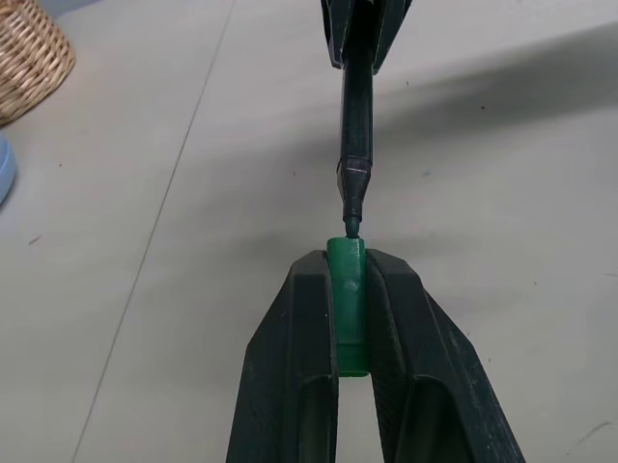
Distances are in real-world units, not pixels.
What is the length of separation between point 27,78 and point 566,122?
1.890 feet

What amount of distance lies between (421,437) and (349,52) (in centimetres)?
10.5

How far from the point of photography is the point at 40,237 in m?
0.322

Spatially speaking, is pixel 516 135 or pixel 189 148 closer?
pixel 516 135

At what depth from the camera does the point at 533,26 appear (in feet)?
0.932

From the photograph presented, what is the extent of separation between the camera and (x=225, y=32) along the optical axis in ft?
1.460

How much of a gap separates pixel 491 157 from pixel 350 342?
18.5 cm

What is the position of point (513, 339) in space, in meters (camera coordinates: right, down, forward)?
(0.089, 0.047, 0.166)

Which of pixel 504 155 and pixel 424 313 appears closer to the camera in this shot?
pixel 424 313

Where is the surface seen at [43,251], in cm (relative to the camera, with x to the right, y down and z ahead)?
(-22.0, 1.5, 31.0)

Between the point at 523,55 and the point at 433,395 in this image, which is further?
the point at 523,55

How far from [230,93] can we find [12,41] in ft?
1.020

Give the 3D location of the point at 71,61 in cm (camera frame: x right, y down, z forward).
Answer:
(-33.8, -24.5, 53.2)

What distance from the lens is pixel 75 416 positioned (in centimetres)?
21.3

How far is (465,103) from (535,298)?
0.472 ft

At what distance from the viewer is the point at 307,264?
0.284 feet

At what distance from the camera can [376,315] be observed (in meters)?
0.078

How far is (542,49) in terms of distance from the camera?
266 mm

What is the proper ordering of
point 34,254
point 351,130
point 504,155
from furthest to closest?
point 34,254
point 504,155
point 351,130

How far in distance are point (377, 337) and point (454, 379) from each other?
0.019 m

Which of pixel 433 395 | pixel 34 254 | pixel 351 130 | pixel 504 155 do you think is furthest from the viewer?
pixel 34 254

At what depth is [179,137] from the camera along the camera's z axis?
0.344m

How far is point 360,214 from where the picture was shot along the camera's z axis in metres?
0.101
